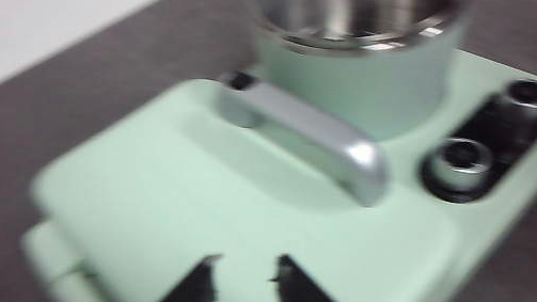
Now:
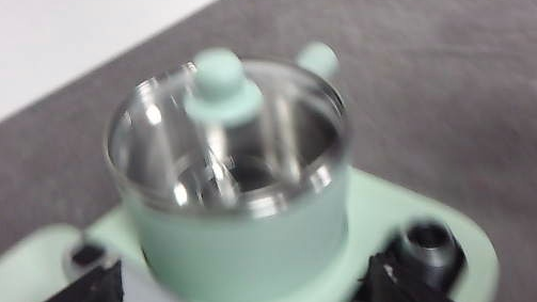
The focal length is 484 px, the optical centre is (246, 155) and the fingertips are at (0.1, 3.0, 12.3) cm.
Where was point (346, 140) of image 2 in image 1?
[463, 3]
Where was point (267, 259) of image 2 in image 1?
[380, 94]
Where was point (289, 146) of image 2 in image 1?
[401, 21]
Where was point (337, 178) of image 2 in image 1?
[450, 32]
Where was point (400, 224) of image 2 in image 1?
[499, 89]
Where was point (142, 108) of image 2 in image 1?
out of view
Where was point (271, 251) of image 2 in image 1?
[385, 86]
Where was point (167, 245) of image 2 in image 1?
[299, 81]
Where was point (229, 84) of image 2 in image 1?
out of view
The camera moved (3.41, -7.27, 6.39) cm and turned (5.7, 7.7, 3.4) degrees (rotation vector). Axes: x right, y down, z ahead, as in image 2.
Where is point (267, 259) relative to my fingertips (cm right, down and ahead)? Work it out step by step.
Match in image 1: (380, 94)
Lens distortion: small
Without the rotation = (380, 94) rotated by (-5.7, -7.7, -3.4) degrees = (309, 138)
Disparity in y = 138 - 259 = -121 px
Pixels from centre = 138 - 155 = -17 px
Depth = (focal length * move down - pixels from centre * move ahead) / disparity = (484 * (-7.27) - (-17) * 6.39) / (-121) = (-3518.68 - (-108.63)) / (-121) = -3410.05 / (-121) = 28.2 cm
Right of the camera = (x - centre x) * depth / focal length = (267 - 246) * 28.2 / 484 = 1.2 cm
Down from the camera = (y - centre y) * depth / focal length = (259 - 155) * 28.2 / 484 = 6.1 cm
From the fingertips = (right, down, depth) - fingertips = (1.2, 6.1, 28.2) - (0.1, 3.0, 12.3) = (1.1, 3.1, 15.9) cm
Between the fingers? no
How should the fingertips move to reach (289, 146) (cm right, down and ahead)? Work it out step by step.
Match in image 1: (401, 21)
Lens distortion: small
Without the rotation = (401, 21) rotated by (-5.7, -7.7, -3.4) degrees = (323, 68)
Disparity in y = 68 - 146 = -78 px
Pixels from centre = 68 - 155 = -87 px
Depth = (focal length * move down - pixels from centre * move ahead) / disparity = (484 * (-7.27) - (-87) * 6.39) / (-78) = (-3518.68 - (-555.93)) / (-78) = -2962.75 / (-78) = 38.0 cm
Right of the camera = (x - centre x) * depth / focal length = (289 - 246) * 38.0 / 484 = 3.4 cm
Down from the camera = (y - centre y) * depth / focal length = (146 - 155) * 38.0 / 484 = -0.7 cm
From the fingertips = (right, down, depth) - fingertips = (3.4, -0.7, 38.0) - (0.1, 3.0, 12.3) = (3.3, -3.7, 25.7) cm
Between the fingers? no
